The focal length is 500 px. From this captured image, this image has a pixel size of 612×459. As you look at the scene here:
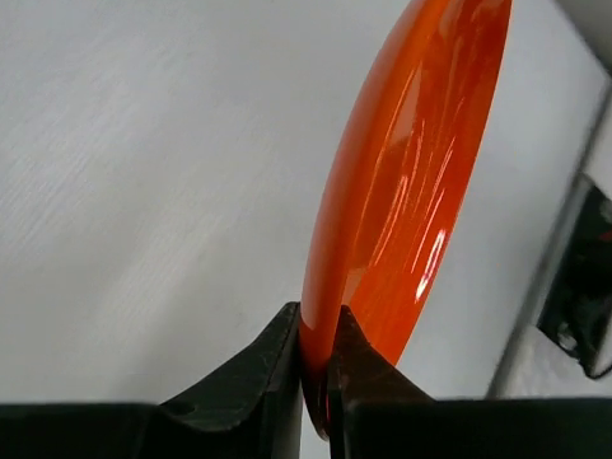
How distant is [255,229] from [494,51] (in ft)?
0.76

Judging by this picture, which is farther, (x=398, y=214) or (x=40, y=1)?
(x=40, y=1)

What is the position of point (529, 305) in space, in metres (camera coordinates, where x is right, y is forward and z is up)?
(0.240, 0.515, -0.082)

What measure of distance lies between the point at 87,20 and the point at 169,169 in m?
0.11

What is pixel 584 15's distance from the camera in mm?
625

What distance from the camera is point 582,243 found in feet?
1.80

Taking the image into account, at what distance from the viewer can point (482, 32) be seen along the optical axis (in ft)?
0.57

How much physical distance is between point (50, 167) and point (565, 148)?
1.749 ft

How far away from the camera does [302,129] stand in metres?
0.41

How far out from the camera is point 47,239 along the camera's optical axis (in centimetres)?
31.2

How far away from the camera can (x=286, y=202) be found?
39.2cm

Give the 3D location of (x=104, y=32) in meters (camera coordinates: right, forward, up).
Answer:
(-0.132, 0.343, 0.130)

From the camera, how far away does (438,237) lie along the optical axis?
216mm

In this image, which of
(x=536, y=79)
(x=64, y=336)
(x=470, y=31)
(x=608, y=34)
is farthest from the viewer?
(x=608, y=34)

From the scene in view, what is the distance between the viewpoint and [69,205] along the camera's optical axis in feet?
1.05

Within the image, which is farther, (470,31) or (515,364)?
(515,364)

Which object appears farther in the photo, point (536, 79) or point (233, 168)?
point (536, 79)

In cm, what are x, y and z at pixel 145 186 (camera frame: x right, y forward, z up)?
(-10.8, 34.4, 2.9)

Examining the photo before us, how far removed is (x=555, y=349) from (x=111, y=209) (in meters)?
0.46

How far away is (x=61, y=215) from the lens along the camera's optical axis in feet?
1.04

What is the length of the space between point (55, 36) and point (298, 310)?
289 mm

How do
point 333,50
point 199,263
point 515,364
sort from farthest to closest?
point 515,364, point 333,50, point 199,263

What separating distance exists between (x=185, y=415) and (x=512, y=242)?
0.50 meters
